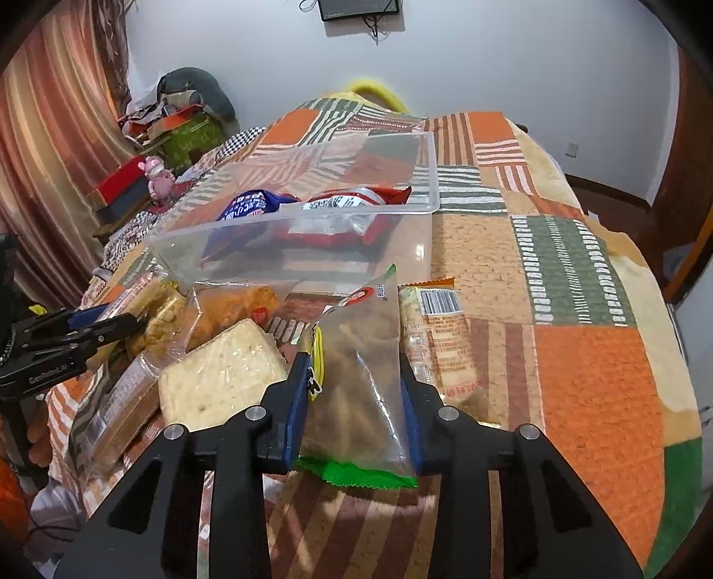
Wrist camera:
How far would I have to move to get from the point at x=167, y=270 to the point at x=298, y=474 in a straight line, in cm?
roughly 23.4 cm
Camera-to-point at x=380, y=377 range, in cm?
roughly 9.5 cm
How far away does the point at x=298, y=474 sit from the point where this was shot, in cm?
roughly 11.3 cm
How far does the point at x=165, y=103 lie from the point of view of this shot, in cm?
roughly 113.8 cm
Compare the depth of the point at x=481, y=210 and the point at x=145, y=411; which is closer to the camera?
the point at x=145, y=411
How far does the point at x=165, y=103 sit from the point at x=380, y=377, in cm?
roughly 203.0 cm
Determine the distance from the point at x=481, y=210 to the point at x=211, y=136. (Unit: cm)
roughly 180.1 cm
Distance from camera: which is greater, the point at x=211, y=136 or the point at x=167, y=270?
the point at x=211, y=136
